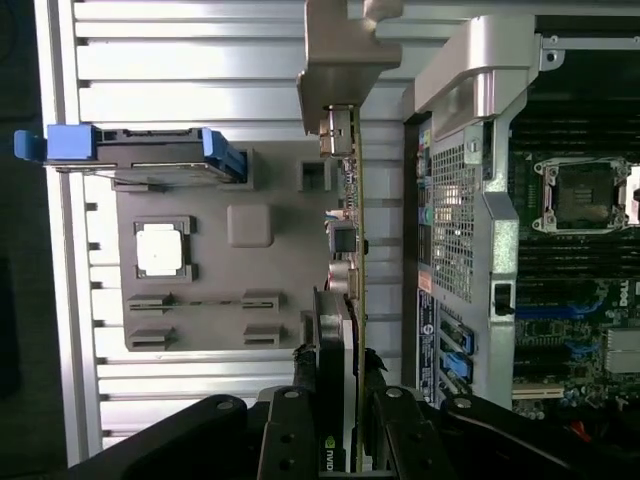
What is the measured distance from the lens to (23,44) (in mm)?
1241

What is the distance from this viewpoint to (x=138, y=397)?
0.413m

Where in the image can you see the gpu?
(352, 230)

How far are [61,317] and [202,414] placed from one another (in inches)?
15.44

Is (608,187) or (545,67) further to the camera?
(608,187)

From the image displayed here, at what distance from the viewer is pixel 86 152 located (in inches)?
9.20

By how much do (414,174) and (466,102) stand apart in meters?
0.122

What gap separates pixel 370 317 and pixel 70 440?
1.117 feet

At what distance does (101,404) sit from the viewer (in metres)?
0.412

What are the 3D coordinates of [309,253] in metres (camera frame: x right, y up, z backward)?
(-0.010, -0.009, -0.399)

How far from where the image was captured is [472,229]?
0.870 ft

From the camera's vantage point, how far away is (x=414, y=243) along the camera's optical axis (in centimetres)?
39.0

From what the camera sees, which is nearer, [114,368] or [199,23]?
[199,23]

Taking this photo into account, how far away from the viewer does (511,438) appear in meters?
0.086

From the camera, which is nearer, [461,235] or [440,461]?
[440,461]

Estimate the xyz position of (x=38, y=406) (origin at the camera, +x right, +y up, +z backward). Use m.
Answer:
(-0.995, -0.574, -1.380)

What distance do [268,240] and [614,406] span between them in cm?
41.3

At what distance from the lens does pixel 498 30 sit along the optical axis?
0.743 ft
